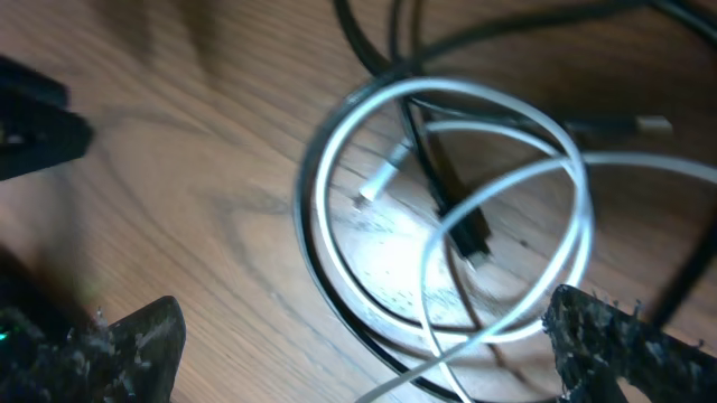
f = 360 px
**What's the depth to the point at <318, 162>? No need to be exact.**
0.16 m

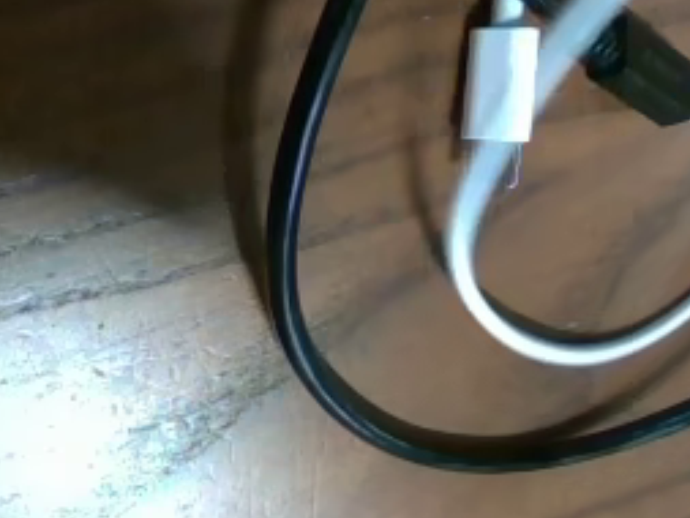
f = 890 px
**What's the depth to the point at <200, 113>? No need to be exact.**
0.12 m

